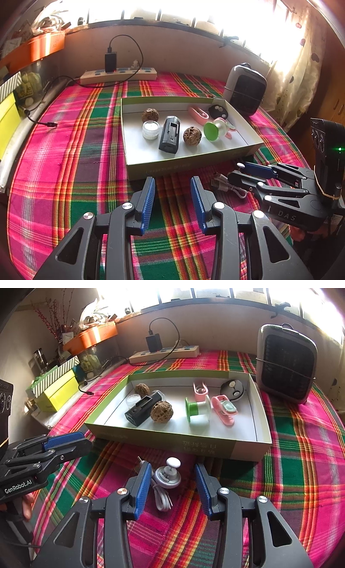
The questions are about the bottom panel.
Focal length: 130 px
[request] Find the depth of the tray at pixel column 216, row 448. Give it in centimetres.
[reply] 12.5cm
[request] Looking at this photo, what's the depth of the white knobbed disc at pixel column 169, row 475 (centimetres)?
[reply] 11.8cm
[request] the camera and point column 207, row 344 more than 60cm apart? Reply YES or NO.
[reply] NO
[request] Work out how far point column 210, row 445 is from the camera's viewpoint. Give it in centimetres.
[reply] 12.2cm
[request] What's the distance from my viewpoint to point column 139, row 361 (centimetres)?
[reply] 43.0cm
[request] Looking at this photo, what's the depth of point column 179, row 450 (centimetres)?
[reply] 14.7cm
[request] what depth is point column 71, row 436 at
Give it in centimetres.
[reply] 13.4cm
